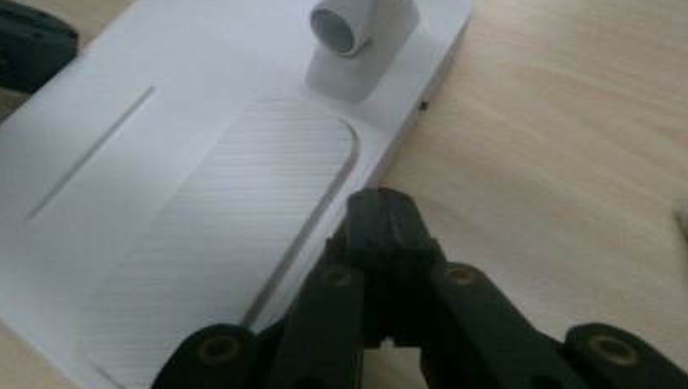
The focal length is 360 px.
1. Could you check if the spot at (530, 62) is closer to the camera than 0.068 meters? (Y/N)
N
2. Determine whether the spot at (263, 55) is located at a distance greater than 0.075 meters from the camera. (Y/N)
Y
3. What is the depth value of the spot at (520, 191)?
0.121 meters
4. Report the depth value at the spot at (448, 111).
0.134 meters
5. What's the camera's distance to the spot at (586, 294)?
0.107 meters
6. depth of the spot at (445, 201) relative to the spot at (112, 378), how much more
0.044 meters
